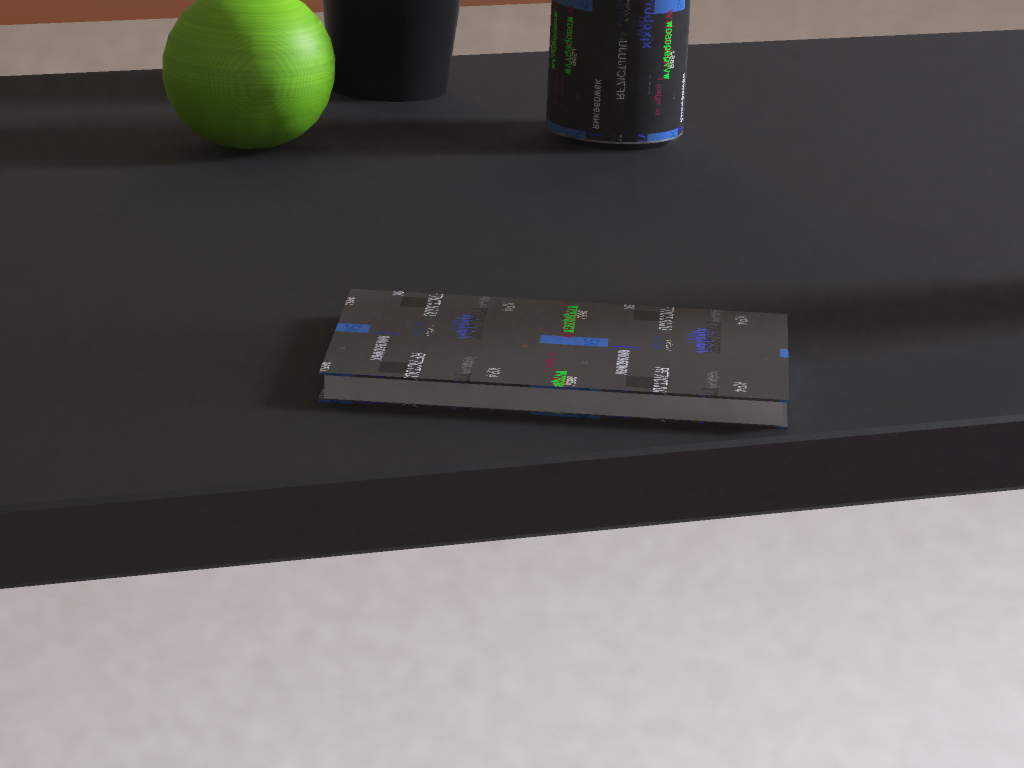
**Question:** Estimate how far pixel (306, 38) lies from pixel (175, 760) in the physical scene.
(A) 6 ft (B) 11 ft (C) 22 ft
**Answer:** A

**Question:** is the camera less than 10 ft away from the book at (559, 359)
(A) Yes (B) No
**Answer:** A

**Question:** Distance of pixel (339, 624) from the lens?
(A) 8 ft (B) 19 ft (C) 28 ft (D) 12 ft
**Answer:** D

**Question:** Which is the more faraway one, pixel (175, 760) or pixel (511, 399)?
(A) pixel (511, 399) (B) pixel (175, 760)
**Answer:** B

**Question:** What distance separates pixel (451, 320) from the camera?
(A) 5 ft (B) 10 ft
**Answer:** A

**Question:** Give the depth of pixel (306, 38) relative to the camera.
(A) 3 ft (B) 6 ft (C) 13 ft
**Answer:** B

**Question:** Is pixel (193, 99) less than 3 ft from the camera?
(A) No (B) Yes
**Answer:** A

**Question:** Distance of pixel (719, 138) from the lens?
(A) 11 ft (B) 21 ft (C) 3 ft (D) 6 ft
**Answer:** D

